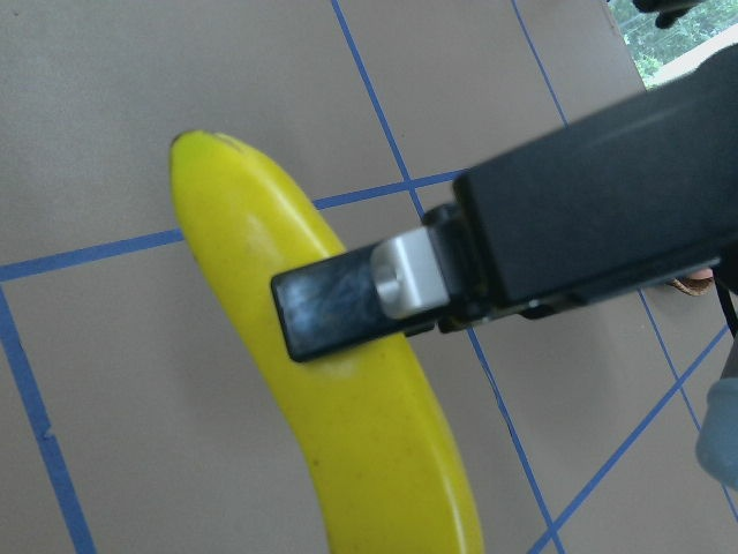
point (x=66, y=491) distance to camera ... 12.7 inches
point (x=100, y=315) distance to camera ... 14.3 inches
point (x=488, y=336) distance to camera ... 23.4 inches
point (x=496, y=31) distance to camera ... 31.5 inches
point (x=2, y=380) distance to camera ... 12.6 inches
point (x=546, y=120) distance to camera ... 32.0 inches
